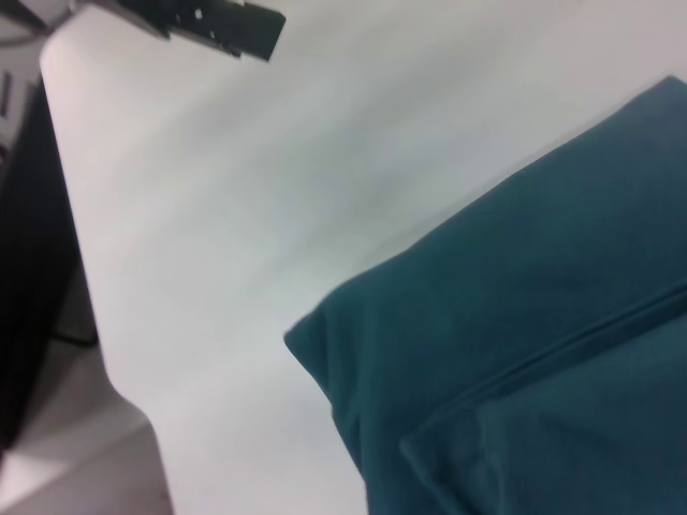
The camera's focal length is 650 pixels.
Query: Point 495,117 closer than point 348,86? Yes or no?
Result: Yes
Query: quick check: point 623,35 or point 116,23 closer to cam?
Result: point 623,35
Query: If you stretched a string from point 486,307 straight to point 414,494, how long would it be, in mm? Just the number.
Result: 90
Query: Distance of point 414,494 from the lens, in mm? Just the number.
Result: 285
